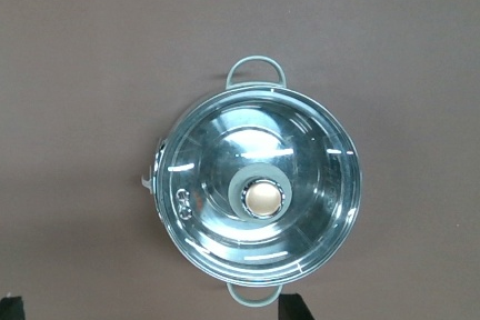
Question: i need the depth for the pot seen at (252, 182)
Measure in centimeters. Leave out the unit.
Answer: 46.6

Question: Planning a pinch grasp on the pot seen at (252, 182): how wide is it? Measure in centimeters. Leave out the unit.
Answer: 24.2

